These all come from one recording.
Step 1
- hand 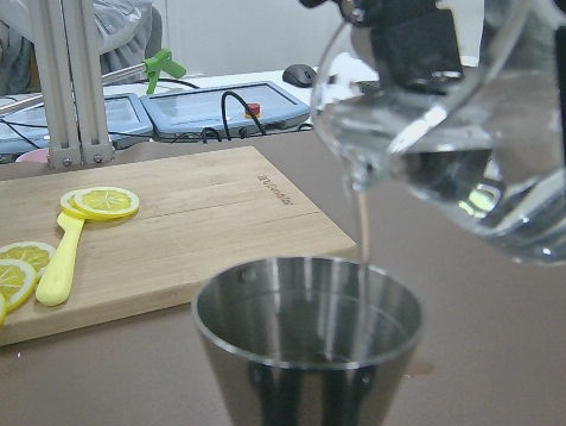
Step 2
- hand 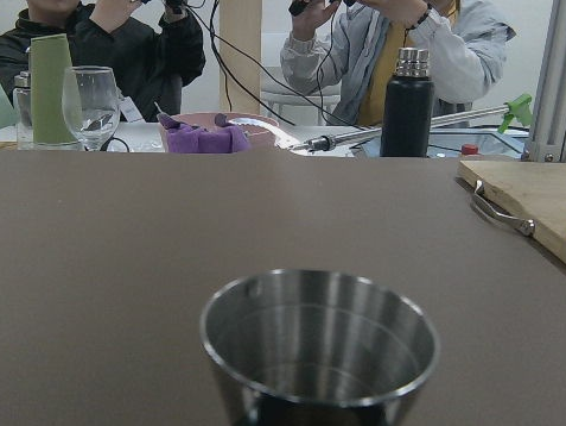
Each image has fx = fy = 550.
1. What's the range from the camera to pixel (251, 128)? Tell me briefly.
The z-distance from the camera to pixel (251, 128) is 33.0 in.
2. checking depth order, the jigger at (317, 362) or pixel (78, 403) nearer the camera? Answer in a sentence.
In this photo, of the jigger at (317, 362) and pixel (78, 403), the one closer to the camera is the jigger at (317, 362).
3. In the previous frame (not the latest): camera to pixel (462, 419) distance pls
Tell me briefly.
Looking through the camera, pixel (462, 419) is about 12.9 in away.
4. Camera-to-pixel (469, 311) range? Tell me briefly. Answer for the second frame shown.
Pixel (469, 311) appears at a camera distance of 13.8 in.
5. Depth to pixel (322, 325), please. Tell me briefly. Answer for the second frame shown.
The distance from the camera to pixel (322, 325) is 7.3 in.
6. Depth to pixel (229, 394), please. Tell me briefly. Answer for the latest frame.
The camera sees pixel (229, 394) at a depth of 6.2 in.
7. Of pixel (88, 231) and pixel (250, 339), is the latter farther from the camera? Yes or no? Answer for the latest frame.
No.
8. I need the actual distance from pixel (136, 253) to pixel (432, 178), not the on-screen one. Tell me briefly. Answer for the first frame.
As the crow flies, pixel (136, 253) to pixel (432, 178) is 13.7 in.
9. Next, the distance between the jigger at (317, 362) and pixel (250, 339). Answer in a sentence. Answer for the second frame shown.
The jigger at (317, 362) and pixel (250, 339) sit about 0.9 in from each other.
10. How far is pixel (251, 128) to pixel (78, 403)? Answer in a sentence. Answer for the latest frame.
A straight line from pixel (251, 128) to pixel (78, 403) would be 24.5 in long.
